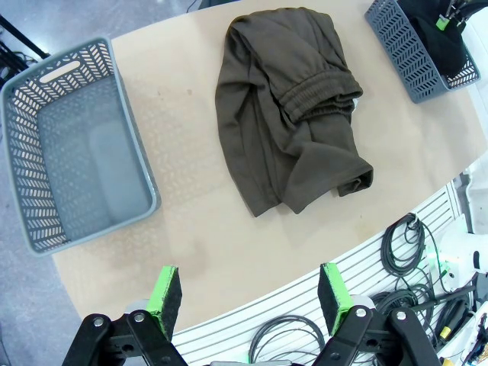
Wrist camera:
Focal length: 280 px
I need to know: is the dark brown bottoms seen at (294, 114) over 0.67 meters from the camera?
No
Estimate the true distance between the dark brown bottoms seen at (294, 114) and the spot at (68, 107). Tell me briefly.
Just about 0.431 meters.
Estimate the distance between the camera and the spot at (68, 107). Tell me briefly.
It's about 0.452 meters away.
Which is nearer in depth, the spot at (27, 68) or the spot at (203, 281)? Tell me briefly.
That would be the spot at (203, 281).
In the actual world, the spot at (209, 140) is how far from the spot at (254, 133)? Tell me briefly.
Close to 0.083 meters.
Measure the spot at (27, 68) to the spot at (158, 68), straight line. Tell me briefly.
That's roughly 1.441 meters.
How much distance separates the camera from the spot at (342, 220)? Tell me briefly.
Somewhere near 0.523 meters.
